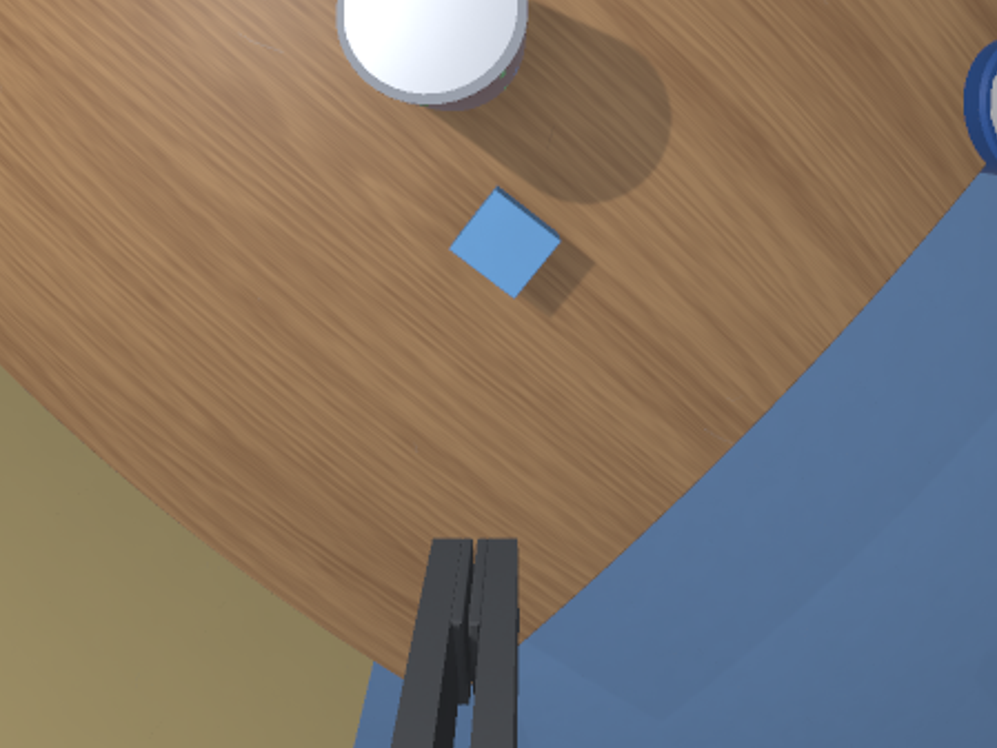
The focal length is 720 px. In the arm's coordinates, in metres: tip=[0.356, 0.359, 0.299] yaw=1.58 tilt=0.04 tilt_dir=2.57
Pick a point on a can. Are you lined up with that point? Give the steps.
Can: pixel (434, 16)
Going straight down, the gripper lands at: (501, 287)
Offset right in the image ≈ -0.022 m
Offset up in the image ≈ 0.122 m
Image right, in the arm's axes = (cos(yaw), sin(yaw)) = (cos(1.58), sin(1.58)) = (-0.009, 1.000)
Image up, in the arm's axes = (-sin(yaw), cos(yaw)) = (-1.000, -0.009)
Move = offset right × image right + offset up × image up = -0.022 × (-0.009, 1.000) + 0.122 × (-1.000, -0.009) = (-0.122, -0.023) m
Target = tip + move = (0.356, 0.359) + (-0.122, -0.023) = (0.234, 0.336) m
Distance to move = √((-0.122)² + (-0.023)²) = 0.124 m
Lined up (within 0.02 m)? 0.124 ≥ 0.02, so no
